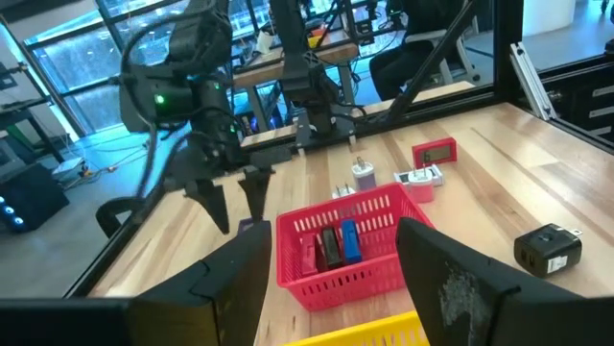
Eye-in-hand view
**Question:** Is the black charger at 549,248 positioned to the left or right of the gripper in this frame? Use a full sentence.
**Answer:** Aligning the TCP with the black charger at 549,248 requires a shift to the right.

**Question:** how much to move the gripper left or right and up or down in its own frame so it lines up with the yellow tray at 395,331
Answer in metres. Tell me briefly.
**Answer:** Go 0.053 m to the right and 0.127 m down.

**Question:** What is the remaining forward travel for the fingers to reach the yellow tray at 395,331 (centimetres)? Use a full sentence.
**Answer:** Moving straight along its axis, the tool tip reaches the level of the yellow tray at 395,331 after 7.6 cm.

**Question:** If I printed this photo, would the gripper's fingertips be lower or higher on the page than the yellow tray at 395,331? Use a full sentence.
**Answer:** The gripper's fingertips are higher in the photo.

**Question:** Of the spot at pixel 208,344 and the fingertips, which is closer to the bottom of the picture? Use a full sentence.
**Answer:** The spot at pixel 208,344 is nearer the bottom of the picture than the fingertips.

